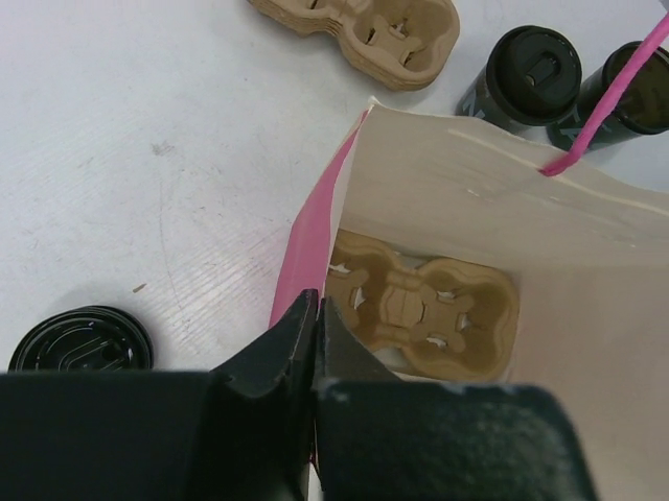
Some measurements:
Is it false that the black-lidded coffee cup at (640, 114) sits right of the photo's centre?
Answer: no
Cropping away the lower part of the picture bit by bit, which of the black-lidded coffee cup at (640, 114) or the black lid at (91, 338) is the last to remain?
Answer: the black-lidded coffee cup
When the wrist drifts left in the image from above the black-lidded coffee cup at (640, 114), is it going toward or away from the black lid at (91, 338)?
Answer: toward
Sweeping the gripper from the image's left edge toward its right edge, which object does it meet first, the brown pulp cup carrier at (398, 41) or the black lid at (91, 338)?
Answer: the black lid
